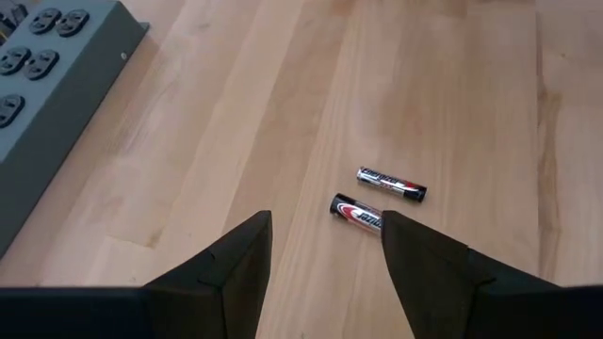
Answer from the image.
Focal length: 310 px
Q1. Compute the offset of the grey power strip from the fingertips (where they meet when closed) in the camera frame, x forward, y right, z down, in metres.
A1. (0.167, -0.226, -0.131)

Q2. Estimate the position of the dark battery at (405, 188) with respect to the gripper's fingertips: three numbers x, y, z in metres, camera axes x forward, y right, z down.
A2. (0.081, 0.053, -0.009)

